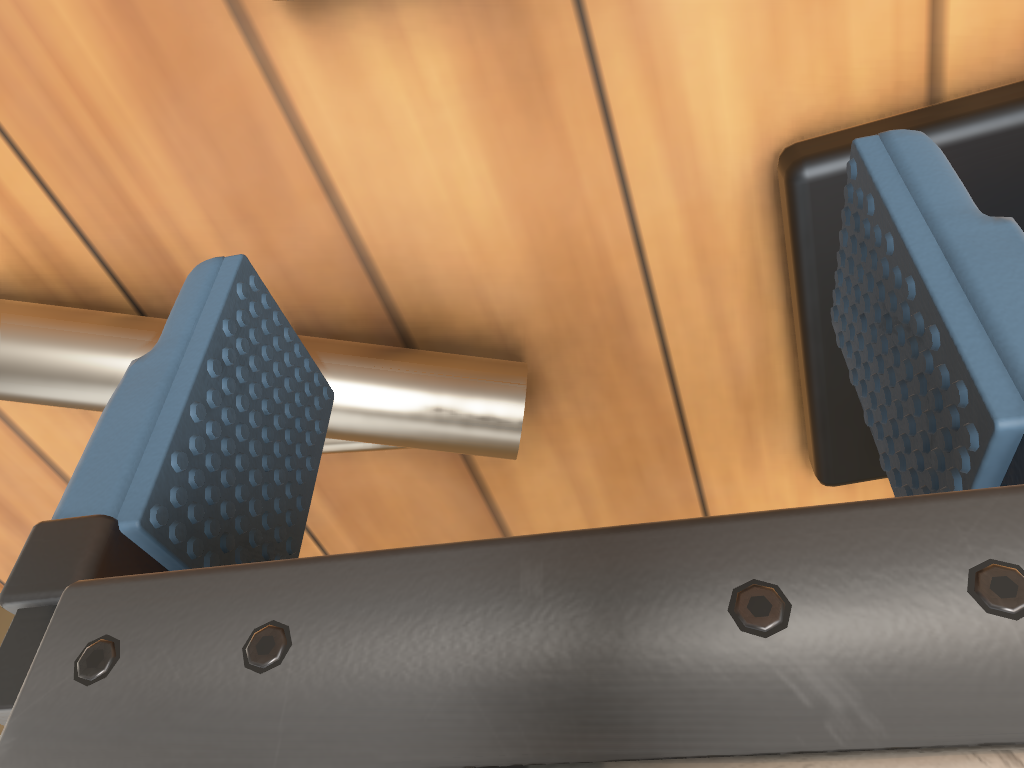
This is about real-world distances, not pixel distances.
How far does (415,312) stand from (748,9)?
14.1 centimetres

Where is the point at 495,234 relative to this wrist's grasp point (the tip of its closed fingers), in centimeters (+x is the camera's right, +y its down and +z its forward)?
(-1.2, -3.3, 11.9)

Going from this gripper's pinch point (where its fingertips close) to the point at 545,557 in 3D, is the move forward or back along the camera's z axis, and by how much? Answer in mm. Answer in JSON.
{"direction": "back", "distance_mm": 63}

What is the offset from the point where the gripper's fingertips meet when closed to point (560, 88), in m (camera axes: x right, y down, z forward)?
(0.008, -0.069, 0.087)

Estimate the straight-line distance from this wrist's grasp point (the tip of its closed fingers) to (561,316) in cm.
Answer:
13.9

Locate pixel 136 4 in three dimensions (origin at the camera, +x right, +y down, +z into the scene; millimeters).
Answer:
(-104, -105, 208)

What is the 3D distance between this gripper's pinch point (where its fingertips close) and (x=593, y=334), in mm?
145

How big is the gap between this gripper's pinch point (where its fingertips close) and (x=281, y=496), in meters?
0.057

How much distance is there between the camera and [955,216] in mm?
91

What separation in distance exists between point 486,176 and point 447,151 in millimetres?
14

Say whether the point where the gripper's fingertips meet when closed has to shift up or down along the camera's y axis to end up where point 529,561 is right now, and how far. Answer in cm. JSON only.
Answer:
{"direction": "down", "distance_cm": 3.3}

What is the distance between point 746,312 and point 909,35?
0.312 feet

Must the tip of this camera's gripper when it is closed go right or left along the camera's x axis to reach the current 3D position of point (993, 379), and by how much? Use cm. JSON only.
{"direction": "right", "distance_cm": 4.3}

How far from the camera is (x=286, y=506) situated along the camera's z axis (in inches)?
5.01

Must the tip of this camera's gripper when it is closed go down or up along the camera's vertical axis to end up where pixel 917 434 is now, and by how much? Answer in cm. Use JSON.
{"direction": "down", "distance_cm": 2.3}

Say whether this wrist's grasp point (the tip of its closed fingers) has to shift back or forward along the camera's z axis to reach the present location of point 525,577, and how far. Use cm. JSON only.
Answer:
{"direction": "back", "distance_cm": 6.3}

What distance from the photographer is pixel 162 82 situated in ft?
0.728

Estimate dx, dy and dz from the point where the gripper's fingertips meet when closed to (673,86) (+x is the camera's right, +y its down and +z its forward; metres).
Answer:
(0.040, -0.068, 0.085)

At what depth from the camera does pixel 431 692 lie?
0.062 meters

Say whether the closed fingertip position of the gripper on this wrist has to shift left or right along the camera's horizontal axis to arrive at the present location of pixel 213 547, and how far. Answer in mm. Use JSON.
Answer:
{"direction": "left", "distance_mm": 48}
